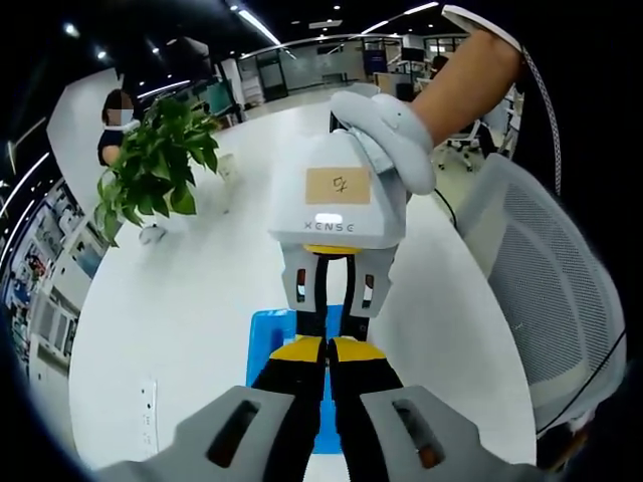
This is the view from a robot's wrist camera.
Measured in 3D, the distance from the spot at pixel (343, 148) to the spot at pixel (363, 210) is 29 mm.
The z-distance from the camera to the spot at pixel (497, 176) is 254 mm.
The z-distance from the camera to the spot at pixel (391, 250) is 141 mm.
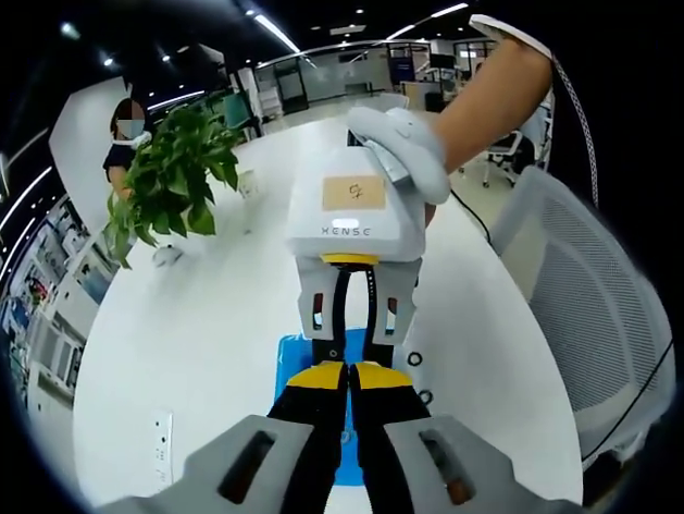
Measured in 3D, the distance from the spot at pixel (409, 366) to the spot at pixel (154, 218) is 495 mm.
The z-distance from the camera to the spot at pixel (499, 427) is 159 mm.
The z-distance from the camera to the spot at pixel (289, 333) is 312 mm.
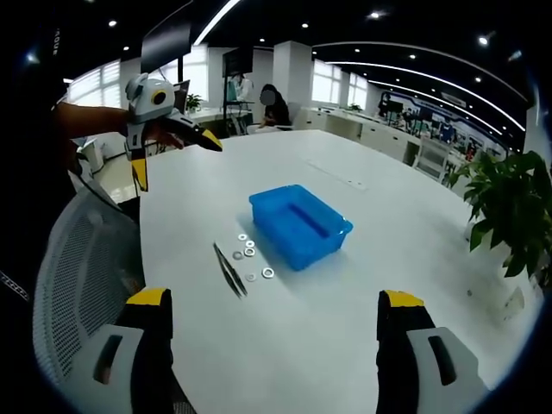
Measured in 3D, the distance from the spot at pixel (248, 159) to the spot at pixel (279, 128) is 1873 mm.
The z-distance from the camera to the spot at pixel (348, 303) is 230 mm.
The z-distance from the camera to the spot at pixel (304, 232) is 349 mm.
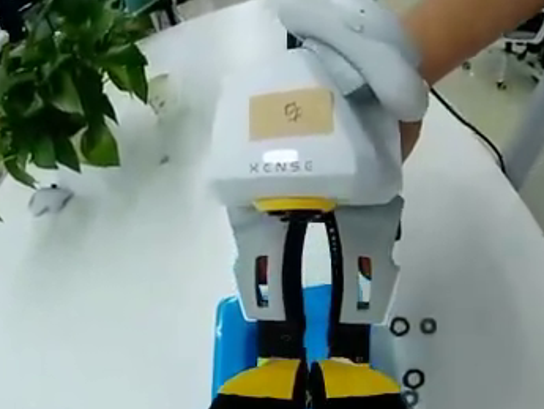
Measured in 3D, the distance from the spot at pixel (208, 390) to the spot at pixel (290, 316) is 180 mm.
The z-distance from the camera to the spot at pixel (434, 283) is 287 mm.
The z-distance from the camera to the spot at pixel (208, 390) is 277 mm.
